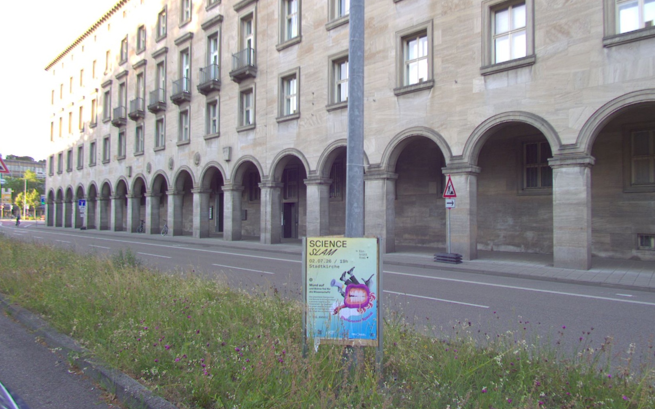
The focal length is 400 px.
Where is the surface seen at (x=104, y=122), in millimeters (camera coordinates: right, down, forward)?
(-21194, -7573, 38260)

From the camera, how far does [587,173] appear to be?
39.2 feet

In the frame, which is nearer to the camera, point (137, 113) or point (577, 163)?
point (577, 163)

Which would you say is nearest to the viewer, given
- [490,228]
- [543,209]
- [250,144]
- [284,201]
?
[543,209]

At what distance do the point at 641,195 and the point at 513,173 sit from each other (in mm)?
4315

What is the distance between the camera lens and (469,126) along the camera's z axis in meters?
14.4

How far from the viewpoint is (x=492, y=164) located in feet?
56.4

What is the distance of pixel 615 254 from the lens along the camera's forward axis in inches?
560

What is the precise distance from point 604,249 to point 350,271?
952 cm

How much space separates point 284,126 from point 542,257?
44.0 feet

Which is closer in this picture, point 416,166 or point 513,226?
point 513,226

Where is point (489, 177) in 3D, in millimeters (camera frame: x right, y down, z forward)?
(7008, -1149, 17277)

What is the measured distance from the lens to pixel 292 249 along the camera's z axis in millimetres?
19531

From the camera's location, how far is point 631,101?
11.2 meters

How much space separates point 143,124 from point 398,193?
2298cm

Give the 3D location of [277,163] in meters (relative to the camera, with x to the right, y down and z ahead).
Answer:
(-2.69, -2.15, 21.46)

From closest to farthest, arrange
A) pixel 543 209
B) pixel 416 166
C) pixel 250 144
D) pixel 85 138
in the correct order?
pixel 543 209
pixel 416 166
pixel 250 144
pixel 85 138

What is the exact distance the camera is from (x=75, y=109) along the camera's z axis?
44616 millimetres

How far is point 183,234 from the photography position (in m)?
33.3

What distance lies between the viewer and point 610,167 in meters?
14.4

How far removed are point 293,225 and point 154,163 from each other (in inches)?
507

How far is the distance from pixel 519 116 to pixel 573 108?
1.53m

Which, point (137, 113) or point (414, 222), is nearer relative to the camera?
point (414, 222)
